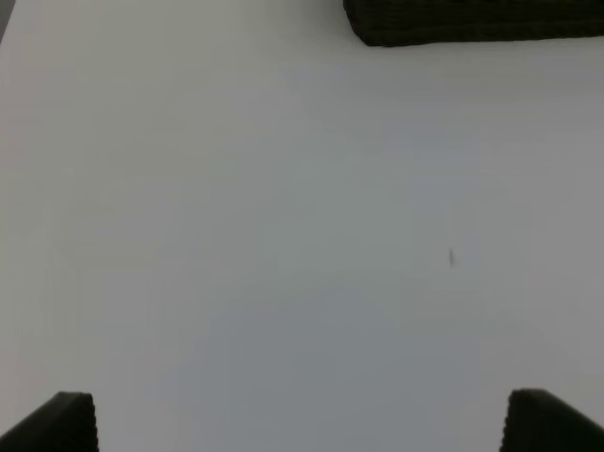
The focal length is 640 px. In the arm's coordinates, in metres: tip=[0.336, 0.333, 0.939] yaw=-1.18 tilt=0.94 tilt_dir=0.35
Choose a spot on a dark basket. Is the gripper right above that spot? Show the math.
Dark basket: pixel (478, 20)
Where the gripper would land: below the picture
Gap right in the picture ~ 0.145 m
Gap up in the picture ~ 0.337 m
Picture right, in the arm's axes = (cos(yaw), sin(yaw)) = (cos(-1.18), sin(-1.18)) = (0.381, -0.925)
Picture up, in the arm's axes = (-sin(yaw), cos(yaw)) = (0.925, 0.381)
Move = gap right * picture right + gap up * picture up = 0.145 * (0.381, -0.925) + 0.337 * (0.925, 0.381) = (0.367, -0.006) m
Goal = tip + move = (0.336, 0.333) + (0.367, -0.006) = (0.703, 0.327) m
Distance to move = sqrt(0.367**2 + (-0.006)**2) = 0.367 m
Lined up (within 0.02 m)? 0.367 >= 0.02, so no
